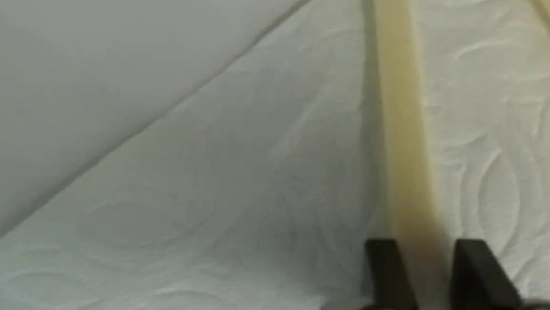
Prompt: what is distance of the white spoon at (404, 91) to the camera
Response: 0.183 m.

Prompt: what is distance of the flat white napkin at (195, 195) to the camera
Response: 0.183 m.

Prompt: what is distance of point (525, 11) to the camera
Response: 0.188 m.

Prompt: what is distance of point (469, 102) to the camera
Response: 0.184 m.

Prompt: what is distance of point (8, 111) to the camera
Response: 0.193 m.

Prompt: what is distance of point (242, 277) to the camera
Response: 0.177 m.

